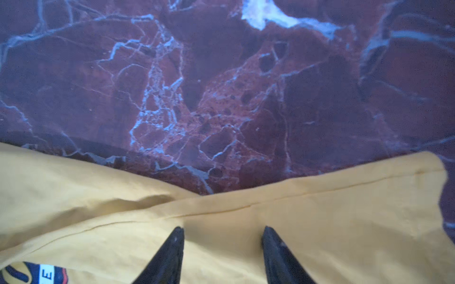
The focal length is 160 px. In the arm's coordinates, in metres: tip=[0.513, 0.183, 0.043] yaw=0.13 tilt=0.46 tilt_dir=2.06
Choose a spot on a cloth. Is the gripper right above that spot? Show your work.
Cloth: pixel (89, 218)
Going straight down, the gripper lands at: (223, 223)
Error right in the picture ~ -0.108 m
Error up in the picture ~ -0.006 m (as if seen from straight overhead; perspective puts the point's pixel above the landing spot)
Picture right, in the arm's axes = (cos(yaw), sin(yaw)) = (cos(0.13), sin(0.13)) = (0.992, 0.130)
Picture up, in the arm's axes = (-sin(yaw), cos(yaw)) = (-0.130, 0.992)
Move = error right * picture right + error up * picture up = -0.108 * (0.992, 0.130) + (-0.006) * (-0.130, 0.992) = (-0.106, -0.020) m
New position = tip + move = (0.513, 0.183) + (-0.106, -0.020) = (0.407, 0.163) m
Distance to move = sqrt((-0.106)**2 + (-0.020)**2) = 0.108 m
Lined up (within 0.02 m)? 0.108 >= 0.02, so no
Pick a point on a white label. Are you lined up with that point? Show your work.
White label: pixel (46, 269)
Going straight down, the gripper lands at: (223, 223)
Error right in the picture ~ -0.164 m
Error up in the picture ~ -0.058 m
Picture right, in the arm's axes = (cos(yaw), sin(yaw)) = (cos(0.13), sin(0.13)) = (0.992, 0.130)
Picture up, in the arm's axes = (-sin(yaw), cos(yaw)) = (-0.130, 0.992)
Move = error right * picture right + error up * picture up = -0.164 * (0.992, 0.130) + (-0.058) * (-0.130, 0.992) = (-0.155, -0.079) m
New position = tip + move = (0.513, 0.183) + (-0.155, -0.079) = (0.358, 0.104) m
Distance to move = sqrt((-0.155)**2 + (-0.079)**2) = 0.174 m
Lined up (within 0.02 m)? 0.174 >= 0.02, so no
